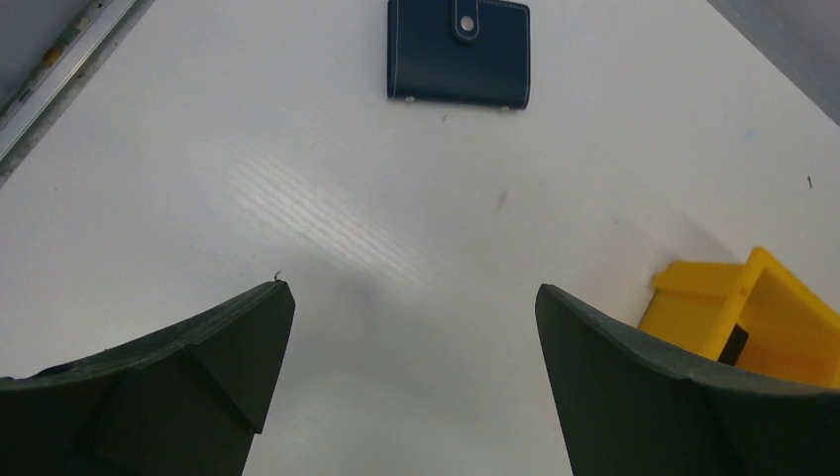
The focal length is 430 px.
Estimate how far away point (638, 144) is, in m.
0.364
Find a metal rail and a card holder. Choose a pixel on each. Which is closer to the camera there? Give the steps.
Metal rail: pixel (64, 62), depth: about 26.0 cm
Card holder: pixel (459, 52), depth: about 30.6 cm
Compare the depths: 26.0 < 30.6
Answer: metal rail
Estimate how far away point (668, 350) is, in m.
0.086
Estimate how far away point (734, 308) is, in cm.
28.4
